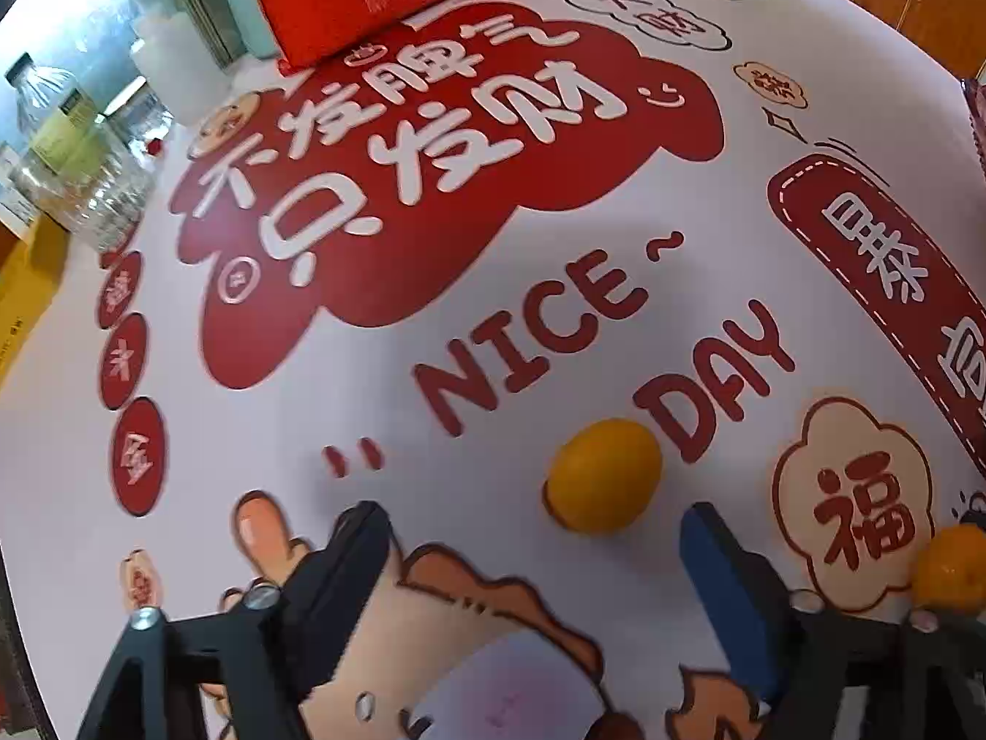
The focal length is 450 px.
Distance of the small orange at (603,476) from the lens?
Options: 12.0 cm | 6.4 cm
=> 12.0 cm
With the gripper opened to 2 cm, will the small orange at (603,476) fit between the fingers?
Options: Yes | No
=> No
